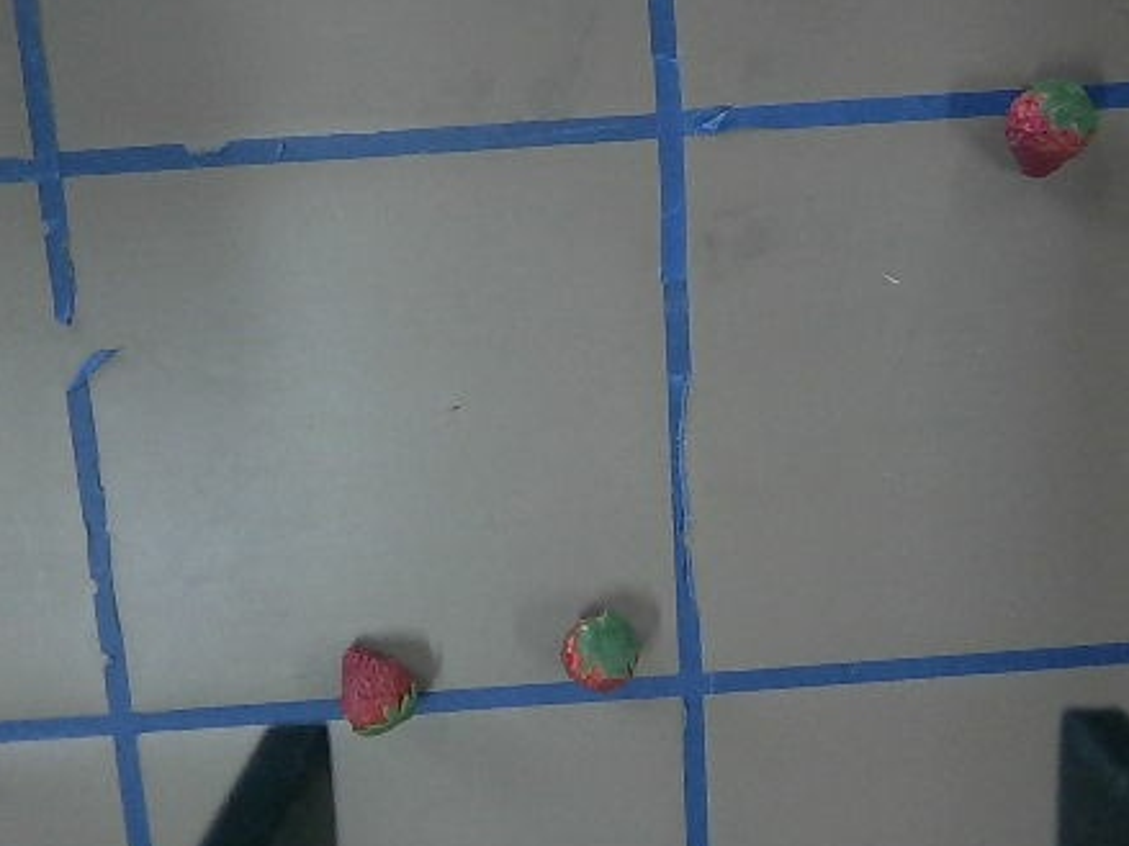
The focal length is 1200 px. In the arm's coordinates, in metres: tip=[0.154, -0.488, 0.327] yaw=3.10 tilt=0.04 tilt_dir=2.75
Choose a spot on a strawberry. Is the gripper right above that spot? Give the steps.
Strawberry: pixel (1053, 114)
Spot straight below the gripper: (609, 360)
Gap right in the image: about 0.165 m
Gap up in the image: about 0.094 m
Image right, in the arm's axes = (cos(yaw), sin(yaw)) = (cos(3.10), sin(3.10)) = (-0.999, 0.042)
Image up, in the arm's axes = (-sin(yaw), cos(yaw)) = (-0.042, -0.999)
Move = gap right * image right + gap up * image up = 0.165 * (-0.999, 0.042) + 0.094 * (-0.042, -0.999) = (-0.169, -0.087) m
Target = tip + move = (0.154, -0.488) + (-0.169, -0.087) = (-0.015, -0.575) m
Distance to move = sqrt((-0.169)^2 + (-0.087)^2) = 0.190 m
Lined up (within 0.02 m)? 0.190 >= 0.02, so no
